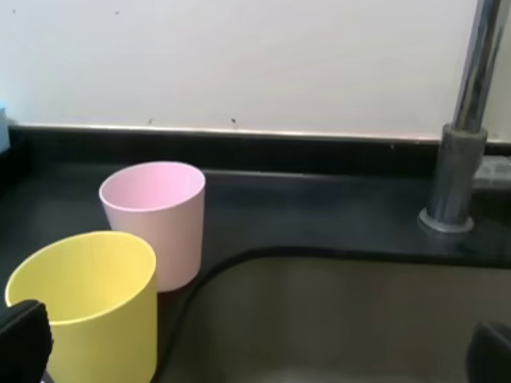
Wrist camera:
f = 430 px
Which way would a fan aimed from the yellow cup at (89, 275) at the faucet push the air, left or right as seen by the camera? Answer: right
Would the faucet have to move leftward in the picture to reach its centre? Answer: yes
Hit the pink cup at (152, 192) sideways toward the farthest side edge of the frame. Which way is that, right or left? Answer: right
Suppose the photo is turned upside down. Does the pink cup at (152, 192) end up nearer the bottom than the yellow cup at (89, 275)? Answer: yes
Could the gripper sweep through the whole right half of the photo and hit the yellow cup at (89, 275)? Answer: no
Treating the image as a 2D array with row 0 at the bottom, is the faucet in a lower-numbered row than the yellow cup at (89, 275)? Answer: no
